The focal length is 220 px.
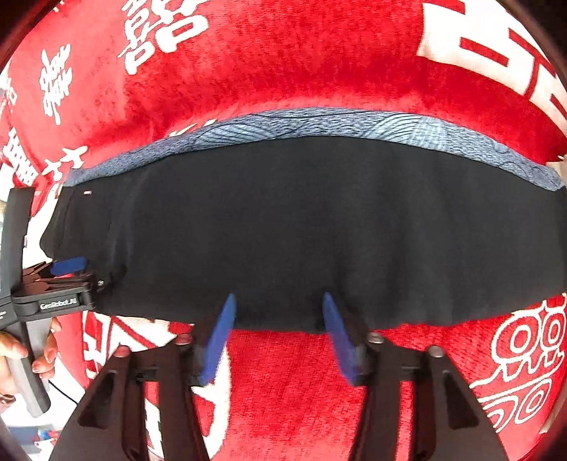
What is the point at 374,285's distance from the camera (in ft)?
0.395

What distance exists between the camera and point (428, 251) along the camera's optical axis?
11.7 cm

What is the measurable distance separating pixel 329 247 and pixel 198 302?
9.7 centimetres

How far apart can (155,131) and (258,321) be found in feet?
1.139

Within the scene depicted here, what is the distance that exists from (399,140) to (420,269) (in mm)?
108

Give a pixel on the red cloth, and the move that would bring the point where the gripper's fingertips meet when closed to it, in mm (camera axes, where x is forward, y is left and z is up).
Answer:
[301, 63], offset (34, -22, 215)

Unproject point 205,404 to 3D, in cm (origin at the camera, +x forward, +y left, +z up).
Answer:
(11.7, 5.3, -11.6)

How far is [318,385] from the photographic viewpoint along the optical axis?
0.107 metres

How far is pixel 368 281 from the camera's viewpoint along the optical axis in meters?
0.122

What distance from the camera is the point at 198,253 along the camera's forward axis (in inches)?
6.17

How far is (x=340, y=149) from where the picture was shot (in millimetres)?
158

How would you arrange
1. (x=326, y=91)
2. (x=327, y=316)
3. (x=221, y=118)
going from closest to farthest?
(x=327, y=316), (x=326, y=91), (x=221, y=118)

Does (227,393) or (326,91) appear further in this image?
(326,91)

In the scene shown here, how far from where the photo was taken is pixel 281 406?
0.349 ft

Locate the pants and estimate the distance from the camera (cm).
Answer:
(301, 227), 14.5 cm

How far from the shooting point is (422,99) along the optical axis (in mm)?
154

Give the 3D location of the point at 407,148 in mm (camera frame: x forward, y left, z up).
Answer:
(146, -106, 77)

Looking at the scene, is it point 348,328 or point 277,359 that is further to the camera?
point 277,359

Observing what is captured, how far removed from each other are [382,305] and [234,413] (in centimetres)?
11.9
